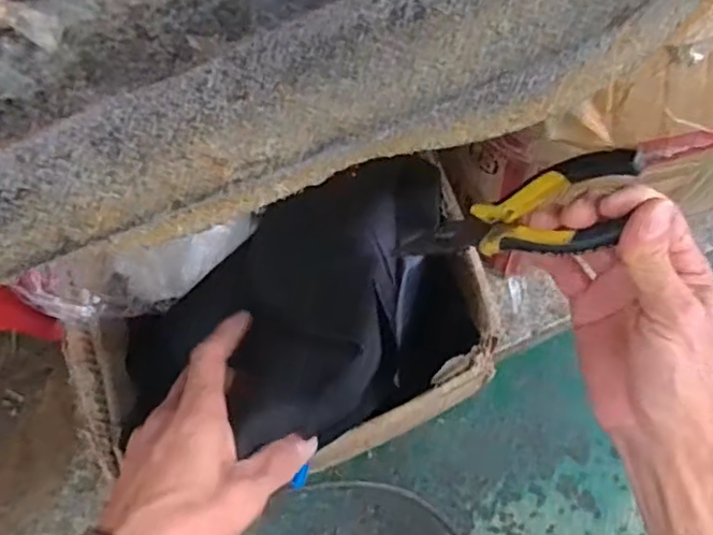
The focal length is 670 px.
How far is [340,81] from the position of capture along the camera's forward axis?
0.359 ft

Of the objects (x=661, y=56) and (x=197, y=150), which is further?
(x=661, y=56)

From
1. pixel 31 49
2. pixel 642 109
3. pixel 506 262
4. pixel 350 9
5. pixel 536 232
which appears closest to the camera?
pixel 31 49

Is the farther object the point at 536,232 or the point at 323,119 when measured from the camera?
the point at 536,232

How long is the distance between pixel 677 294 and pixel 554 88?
233 millimetres

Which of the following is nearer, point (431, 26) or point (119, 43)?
point (119, 43)

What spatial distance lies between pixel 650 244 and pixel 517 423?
0.435 metres

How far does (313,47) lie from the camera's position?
0.334 ft

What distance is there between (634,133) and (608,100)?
0.101 ft

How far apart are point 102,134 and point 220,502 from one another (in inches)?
11.33

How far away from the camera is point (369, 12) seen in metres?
0.100

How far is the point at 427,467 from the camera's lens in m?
0.720

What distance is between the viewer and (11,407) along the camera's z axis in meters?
0.635

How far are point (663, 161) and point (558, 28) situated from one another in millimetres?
369

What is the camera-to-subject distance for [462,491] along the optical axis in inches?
27.94

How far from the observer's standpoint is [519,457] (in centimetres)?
71.3

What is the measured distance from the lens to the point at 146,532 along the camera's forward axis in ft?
1.099

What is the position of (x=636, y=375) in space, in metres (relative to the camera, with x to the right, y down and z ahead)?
(0.144, 0.056, 0.341)

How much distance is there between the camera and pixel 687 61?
0.398 meters

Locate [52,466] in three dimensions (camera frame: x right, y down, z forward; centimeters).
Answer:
(-27.9, 18.3, 62.4)

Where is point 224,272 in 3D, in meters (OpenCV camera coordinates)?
(-0.102, 0.004, 0.525)

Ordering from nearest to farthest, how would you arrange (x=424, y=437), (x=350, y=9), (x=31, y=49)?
1. (x=31, y=49)
2. (x=350, y=9)
3. (x=424, y=437)
